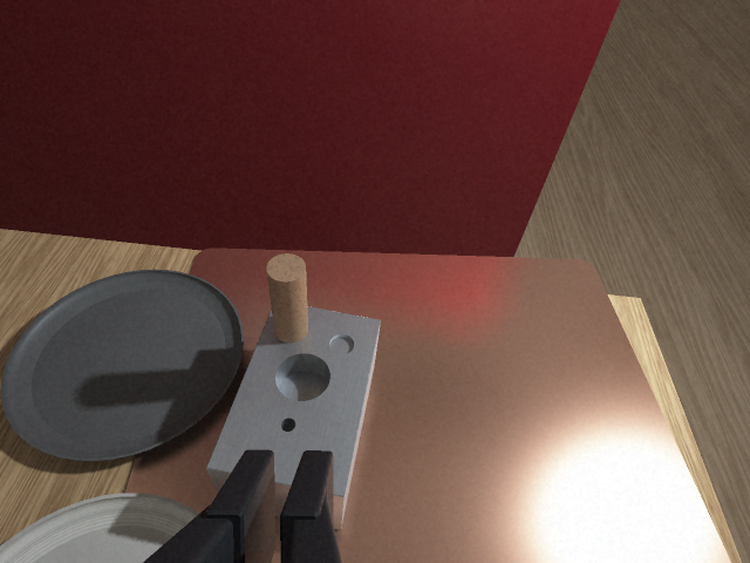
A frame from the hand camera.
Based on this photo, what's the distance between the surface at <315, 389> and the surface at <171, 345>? 5.2 in
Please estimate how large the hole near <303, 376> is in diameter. 1.3 in
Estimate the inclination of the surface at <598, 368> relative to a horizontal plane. 0 degrees
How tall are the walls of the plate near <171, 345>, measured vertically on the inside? 0.4 in
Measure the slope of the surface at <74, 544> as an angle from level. 1 degree
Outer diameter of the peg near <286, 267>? 0.9 in
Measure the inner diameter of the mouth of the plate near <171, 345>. 6.2 in
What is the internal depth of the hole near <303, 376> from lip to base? 0.8 in
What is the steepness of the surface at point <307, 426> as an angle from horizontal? 0 degrees
